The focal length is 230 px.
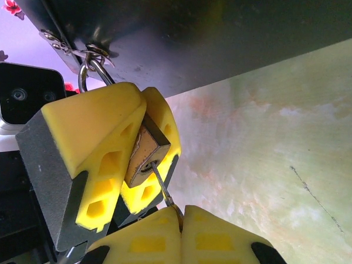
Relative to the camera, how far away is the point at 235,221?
0.177 m

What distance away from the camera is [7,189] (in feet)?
0.364

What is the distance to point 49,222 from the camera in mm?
91

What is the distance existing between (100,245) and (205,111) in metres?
0.189

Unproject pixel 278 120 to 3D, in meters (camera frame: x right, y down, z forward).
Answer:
(0.061, -0.007, 0.135)

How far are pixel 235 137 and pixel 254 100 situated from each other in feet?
0.118

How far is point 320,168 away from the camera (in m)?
0.108

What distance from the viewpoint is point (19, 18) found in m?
0.613

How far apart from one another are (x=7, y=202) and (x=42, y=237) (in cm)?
2.4

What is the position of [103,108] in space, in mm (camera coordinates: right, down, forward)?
(-28, -9, 87)

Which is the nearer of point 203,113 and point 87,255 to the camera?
point 87,255

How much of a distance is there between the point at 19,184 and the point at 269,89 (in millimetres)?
152

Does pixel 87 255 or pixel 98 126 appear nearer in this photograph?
pixel 87 255

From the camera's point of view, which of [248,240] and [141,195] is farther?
[141,195]

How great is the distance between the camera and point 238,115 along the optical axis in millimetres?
178

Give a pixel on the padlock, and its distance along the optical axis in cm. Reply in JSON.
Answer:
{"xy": [142, 157], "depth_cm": 9.2}

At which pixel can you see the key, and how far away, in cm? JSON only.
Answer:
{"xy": [161, 182], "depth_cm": 10.7}

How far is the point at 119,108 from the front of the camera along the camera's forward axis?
3.40 inches

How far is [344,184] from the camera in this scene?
9.6cm
